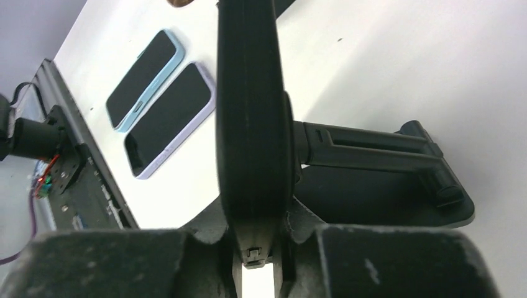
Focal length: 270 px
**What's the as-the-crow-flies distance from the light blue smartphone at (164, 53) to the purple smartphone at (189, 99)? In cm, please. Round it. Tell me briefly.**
roughly 10 centimetres

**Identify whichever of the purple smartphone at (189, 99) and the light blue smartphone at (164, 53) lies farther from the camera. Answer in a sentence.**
That would be the light blue smartphone.

